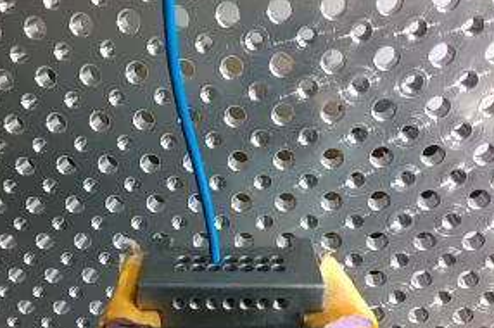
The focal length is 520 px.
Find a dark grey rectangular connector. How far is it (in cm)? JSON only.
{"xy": [258, 289], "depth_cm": 11.3}
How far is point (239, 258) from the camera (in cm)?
12.4
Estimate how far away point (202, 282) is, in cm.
11.5
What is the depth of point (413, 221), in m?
0.229
